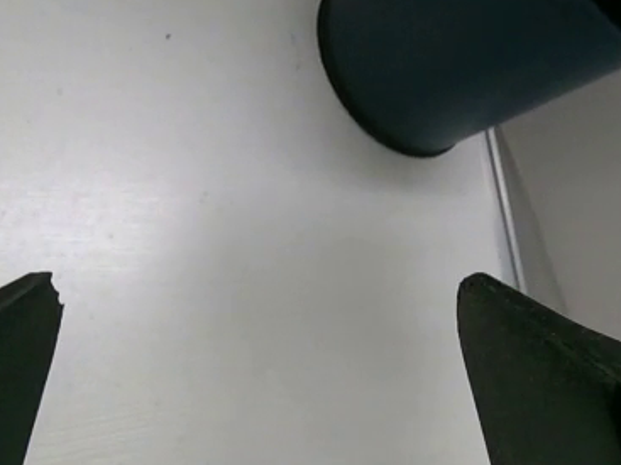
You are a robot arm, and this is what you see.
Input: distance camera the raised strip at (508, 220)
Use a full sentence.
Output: The camera sees the raised strip at (508, 220) at a depth of 0.82 m.
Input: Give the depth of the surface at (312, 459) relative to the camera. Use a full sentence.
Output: Seen from the camera, the surface at (312, 459) lies at a depth of 0.57 m.
